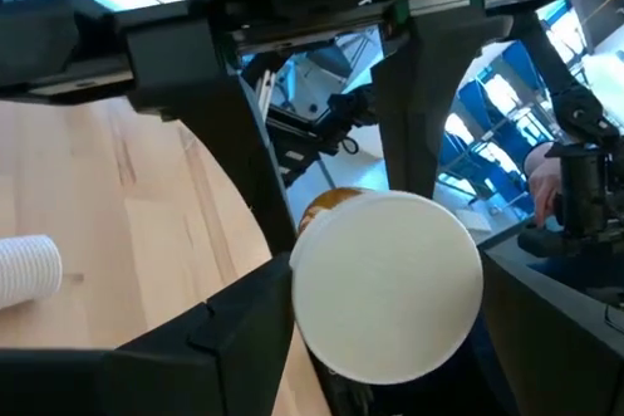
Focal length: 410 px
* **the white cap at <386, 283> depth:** 0.092 m.
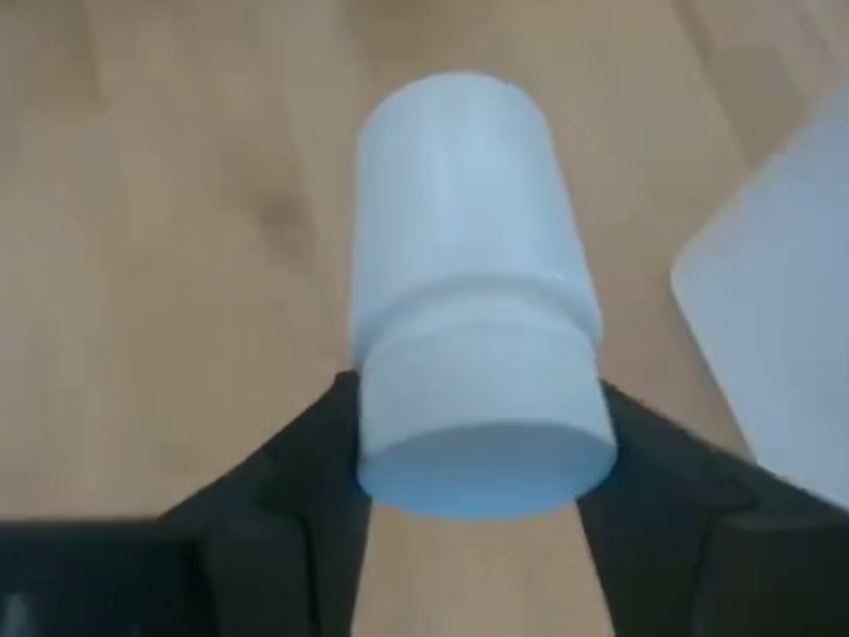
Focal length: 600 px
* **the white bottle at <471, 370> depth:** 0.074 m.
